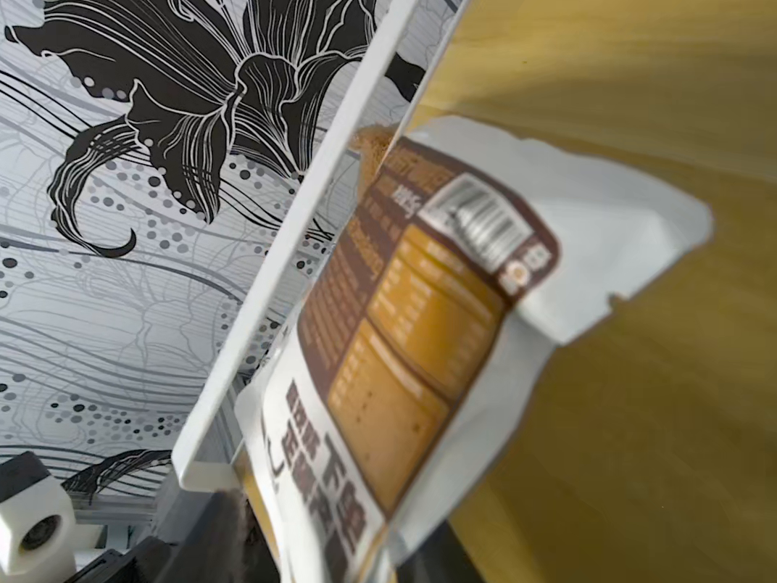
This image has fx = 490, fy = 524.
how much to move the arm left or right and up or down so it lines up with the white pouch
Translate 1.2 inches right and 2.0 inches up.
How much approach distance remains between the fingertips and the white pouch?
Approximately 0.5 inches.
